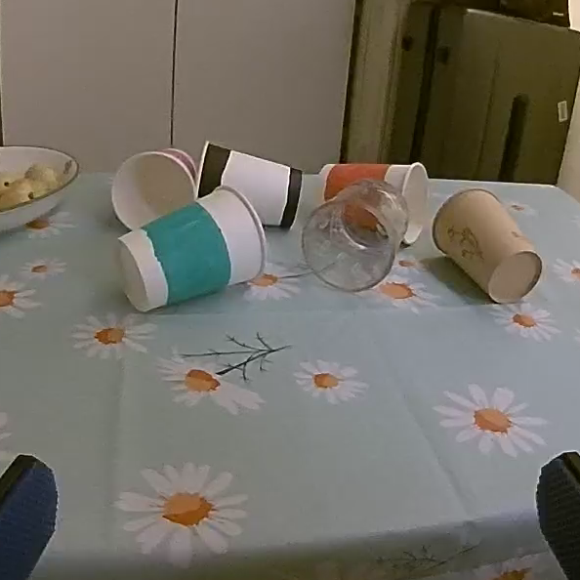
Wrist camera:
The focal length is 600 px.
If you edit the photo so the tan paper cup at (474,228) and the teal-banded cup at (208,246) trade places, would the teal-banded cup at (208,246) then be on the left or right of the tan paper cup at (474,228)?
Right
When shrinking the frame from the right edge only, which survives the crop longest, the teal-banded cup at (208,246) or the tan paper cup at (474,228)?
The teal-banded cup
